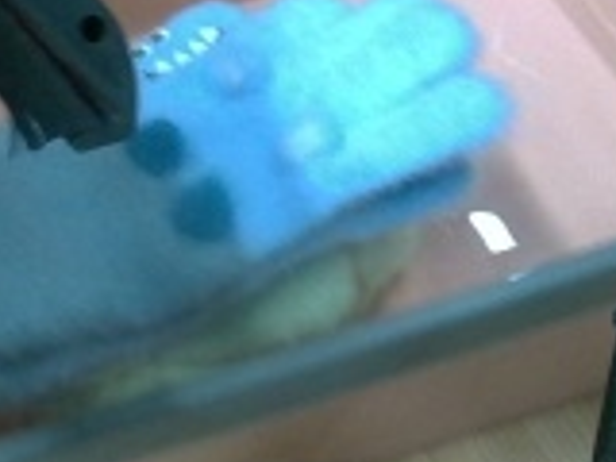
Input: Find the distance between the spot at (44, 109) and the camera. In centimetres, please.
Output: ~10.3cm
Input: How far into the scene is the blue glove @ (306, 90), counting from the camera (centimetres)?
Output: ~18.4cm
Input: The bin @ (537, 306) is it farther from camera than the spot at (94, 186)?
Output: no
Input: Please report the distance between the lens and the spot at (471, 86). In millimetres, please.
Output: ~174mm
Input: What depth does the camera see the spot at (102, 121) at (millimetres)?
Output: ~97mm
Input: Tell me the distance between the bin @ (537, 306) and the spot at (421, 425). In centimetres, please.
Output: ~6.0cm
